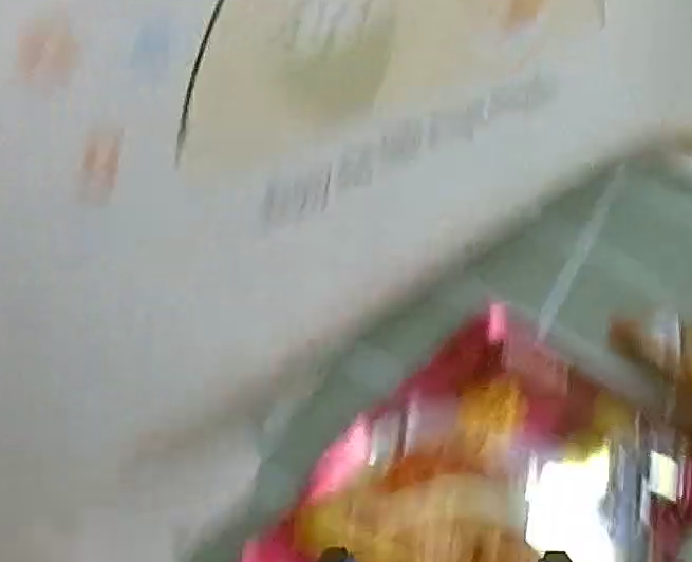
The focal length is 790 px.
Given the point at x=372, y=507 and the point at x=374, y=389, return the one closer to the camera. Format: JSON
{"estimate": "point at x=372, y=507"}
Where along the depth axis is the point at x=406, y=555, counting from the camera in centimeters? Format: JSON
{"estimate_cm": 17.5}
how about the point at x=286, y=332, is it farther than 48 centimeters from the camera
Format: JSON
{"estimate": false}
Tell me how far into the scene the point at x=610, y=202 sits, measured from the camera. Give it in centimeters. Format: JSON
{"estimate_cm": 30.4}
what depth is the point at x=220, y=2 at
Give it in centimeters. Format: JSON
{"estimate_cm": 17.0}
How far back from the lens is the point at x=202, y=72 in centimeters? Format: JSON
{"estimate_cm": 17.2}
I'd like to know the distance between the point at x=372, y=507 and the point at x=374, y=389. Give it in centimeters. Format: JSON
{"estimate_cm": 4.8}
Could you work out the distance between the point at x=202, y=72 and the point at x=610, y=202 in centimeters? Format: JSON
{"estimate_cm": 19.2}
